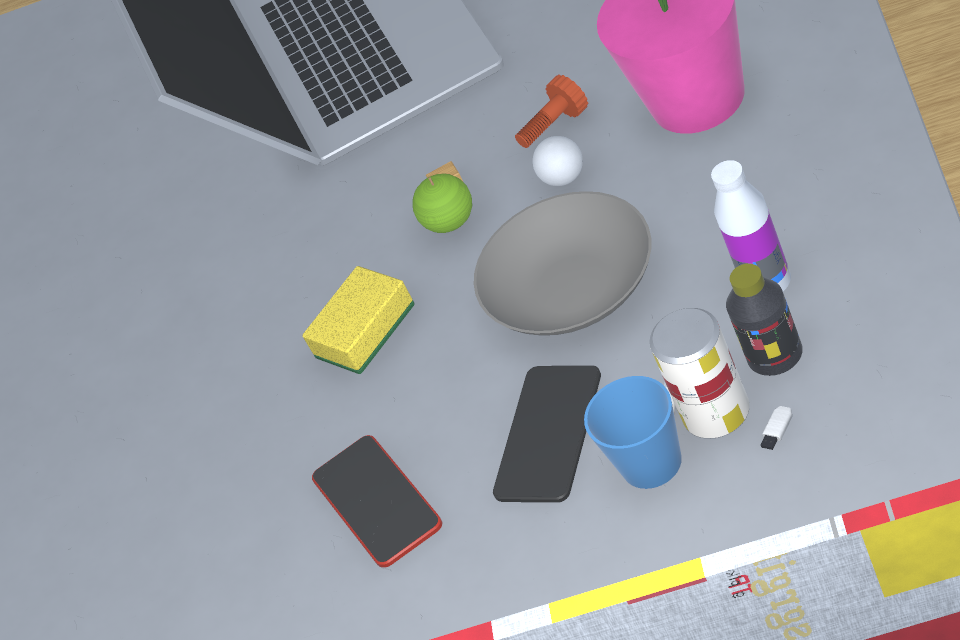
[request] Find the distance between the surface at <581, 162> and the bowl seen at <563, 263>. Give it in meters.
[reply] About 0.12 metres apart.
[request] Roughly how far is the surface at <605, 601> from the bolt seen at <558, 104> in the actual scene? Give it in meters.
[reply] Around 0.81 metres.
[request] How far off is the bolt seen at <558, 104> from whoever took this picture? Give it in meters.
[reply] About 2.52 metres from the camera.
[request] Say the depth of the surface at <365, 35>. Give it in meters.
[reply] The depth is 2.74 metres.
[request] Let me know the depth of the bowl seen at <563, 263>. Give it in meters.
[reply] Its depth is about 2.41 metres.
